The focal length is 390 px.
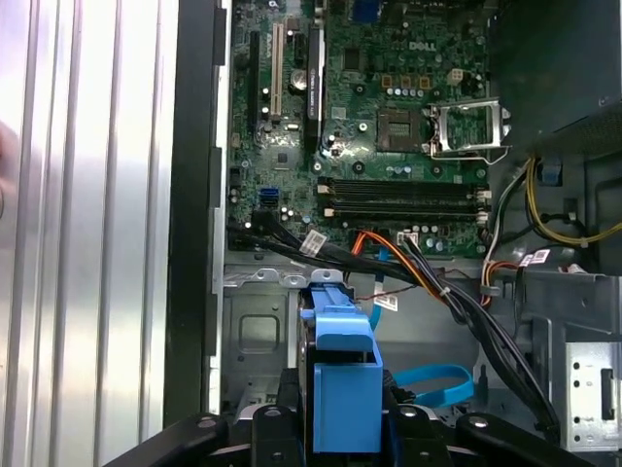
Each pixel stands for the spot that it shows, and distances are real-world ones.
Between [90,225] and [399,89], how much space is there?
0.320 meters

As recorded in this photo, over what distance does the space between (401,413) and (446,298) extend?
0.201 metres

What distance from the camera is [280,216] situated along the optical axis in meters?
0.351

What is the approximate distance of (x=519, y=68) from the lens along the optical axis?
0.331m

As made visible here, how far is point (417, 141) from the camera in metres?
0.362

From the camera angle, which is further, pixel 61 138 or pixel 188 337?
pixel 61 138

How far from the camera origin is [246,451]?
4.10 inches

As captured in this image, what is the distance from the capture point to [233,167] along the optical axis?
345 millimetres

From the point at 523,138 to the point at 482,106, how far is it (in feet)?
0.166

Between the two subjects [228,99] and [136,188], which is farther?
[136,188]

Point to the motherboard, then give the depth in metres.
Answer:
(390, 125), 0.362 metres

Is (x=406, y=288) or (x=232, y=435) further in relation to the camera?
(x=406, y=288)

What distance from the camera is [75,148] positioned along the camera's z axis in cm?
36.5

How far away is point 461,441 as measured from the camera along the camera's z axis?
0.109 meters

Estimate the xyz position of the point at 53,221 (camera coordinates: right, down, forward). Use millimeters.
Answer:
(-240, -16, 360)

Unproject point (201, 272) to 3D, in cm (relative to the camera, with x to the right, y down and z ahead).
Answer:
(-5.4, 1.7, 19.3)

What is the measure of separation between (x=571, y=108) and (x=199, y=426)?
0.306 meters

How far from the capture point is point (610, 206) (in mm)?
353
